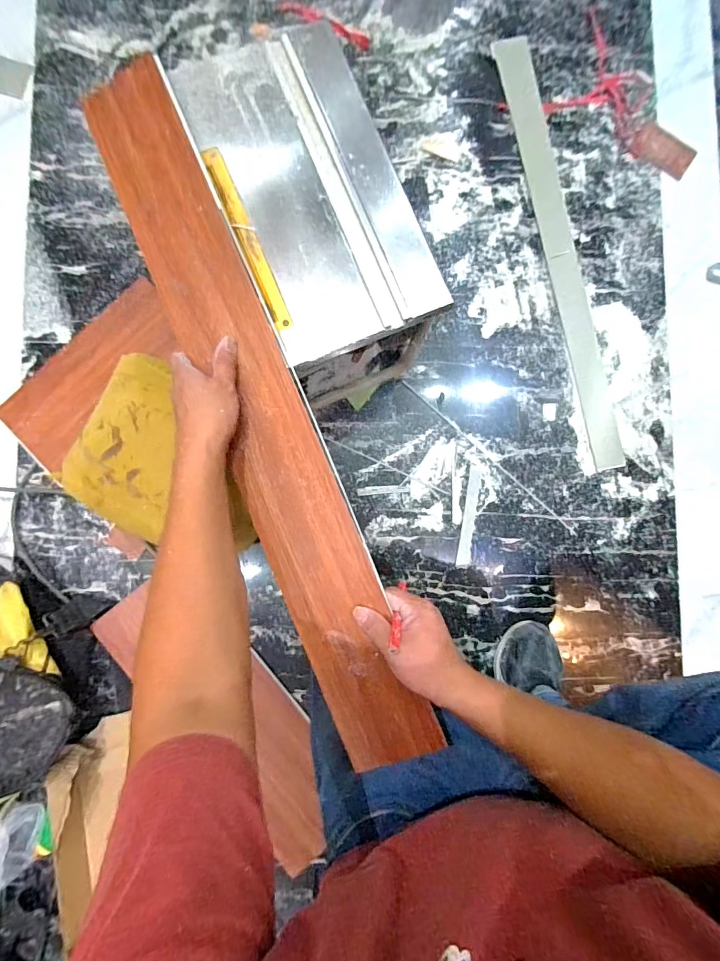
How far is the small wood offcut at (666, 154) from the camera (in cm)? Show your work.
Edge pixels: (633, 132), (688, 168)
True size ≈ 12.7 cm
Apparent size = √((688 - 633)² + (168 - 132)²) = 66 px
Focal length ≈ 430 px
Depth = focal length · true size / apparent size = 430 · 12.7 / 66 = 82.7 cm
